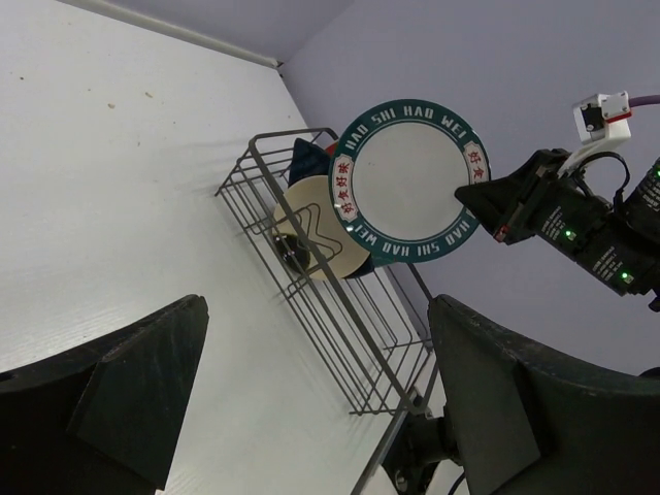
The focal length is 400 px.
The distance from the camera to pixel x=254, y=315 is 19.9 in.
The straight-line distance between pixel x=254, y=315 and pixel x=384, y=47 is 25.1 in.
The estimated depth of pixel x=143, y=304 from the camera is 15.4 in.
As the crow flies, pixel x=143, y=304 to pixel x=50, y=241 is 3.8 in.
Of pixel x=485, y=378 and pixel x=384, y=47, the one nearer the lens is pixel x=485, y=378.
